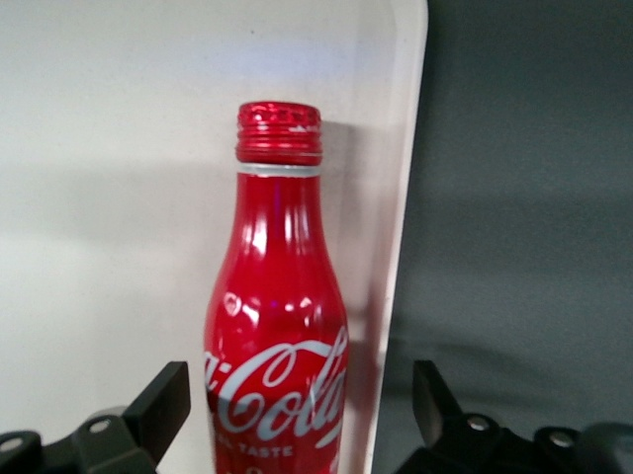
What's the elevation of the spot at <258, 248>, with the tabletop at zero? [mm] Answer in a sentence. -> Measured up from the tabletop, the spot at <258, 248> is at 49 mm.
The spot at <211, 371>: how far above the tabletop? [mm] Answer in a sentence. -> The spot at <211, 371> is 52 mm above the tabletop.
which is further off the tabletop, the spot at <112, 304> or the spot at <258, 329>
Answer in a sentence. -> Of the spot at <112, 304> and the spot at <258, 329>, the spot at <258, 329> is higher.
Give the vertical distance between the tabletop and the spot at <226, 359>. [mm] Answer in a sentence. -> Relative to the tabletop, the height of the spot at <226, 359> is 56 mm.
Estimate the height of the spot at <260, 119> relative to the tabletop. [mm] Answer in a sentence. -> The spot at <260, 119> is 45 mm above the tabletop.
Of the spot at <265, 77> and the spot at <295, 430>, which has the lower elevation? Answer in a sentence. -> The one that's lower is the spot at <265, 77>.
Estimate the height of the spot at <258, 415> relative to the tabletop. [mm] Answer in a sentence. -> The spot at <258, 415> is 58 mm above the tabletop.
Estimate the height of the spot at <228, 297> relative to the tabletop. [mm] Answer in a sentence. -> The spot at <228, 297> is 50 mm above the tabletop.
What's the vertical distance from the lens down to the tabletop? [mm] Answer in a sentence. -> The lens's height over the tabletop is 165 mm.
